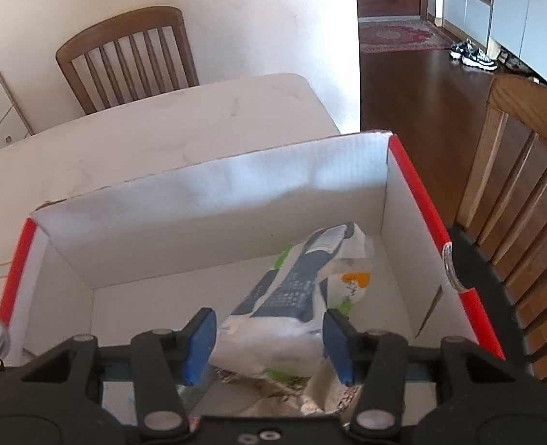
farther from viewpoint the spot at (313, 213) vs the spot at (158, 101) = spot at (158, 101)
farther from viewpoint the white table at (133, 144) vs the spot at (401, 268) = white table at (133, 144)
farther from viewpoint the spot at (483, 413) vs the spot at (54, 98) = spot at (54, 98)
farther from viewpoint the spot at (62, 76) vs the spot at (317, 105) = spot at (62, 76)
